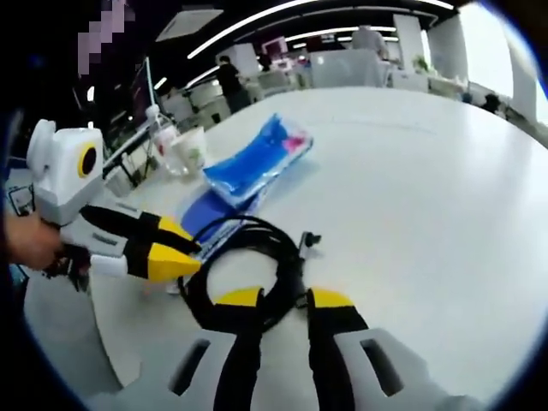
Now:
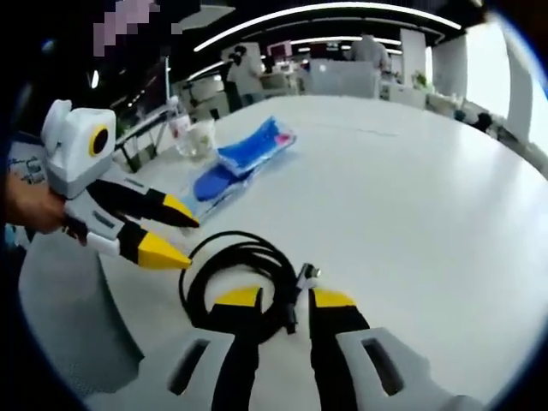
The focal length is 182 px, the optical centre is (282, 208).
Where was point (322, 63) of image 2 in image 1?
[321, 55]
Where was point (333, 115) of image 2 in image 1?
[347, 107]
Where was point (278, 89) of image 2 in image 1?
[278, 87]
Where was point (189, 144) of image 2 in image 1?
[178, 161]
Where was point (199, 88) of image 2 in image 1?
[197, 95]
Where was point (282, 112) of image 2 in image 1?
[286, 109]
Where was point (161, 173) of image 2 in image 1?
[152, 196]
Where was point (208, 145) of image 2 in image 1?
[199, 161]
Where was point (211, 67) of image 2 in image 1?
[207, 72]
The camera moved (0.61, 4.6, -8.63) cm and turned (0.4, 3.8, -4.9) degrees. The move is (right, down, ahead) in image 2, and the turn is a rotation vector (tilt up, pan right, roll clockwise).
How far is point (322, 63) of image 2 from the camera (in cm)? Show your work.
Same point in image 1: (321, 55)
Lens distortion: too large to triangulate
Depth: about 95.3 cm
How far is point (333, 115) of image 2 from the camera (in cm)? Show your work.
Same point in image 1: (347, 107)
Lens distortion: too large to triangulate
Depth: about 52.8 cm
